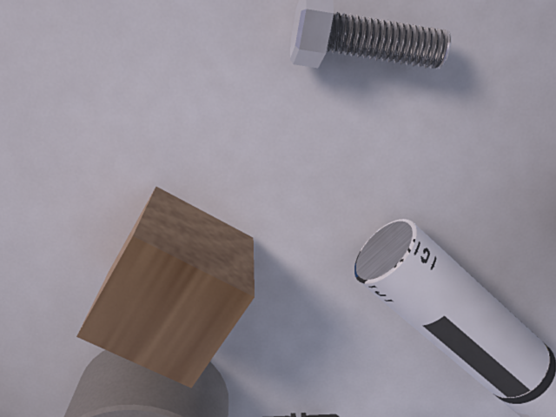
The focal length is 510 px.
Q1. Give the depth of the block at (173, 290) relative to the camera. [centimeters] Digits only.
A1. 10.0

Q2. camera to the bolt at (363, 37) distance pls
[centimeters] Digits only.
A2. 10.0

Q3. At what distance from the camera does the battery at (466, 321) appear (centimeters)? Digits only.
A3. 11.7

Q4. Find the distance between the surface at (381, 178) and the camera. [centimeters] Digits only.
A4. 12.2

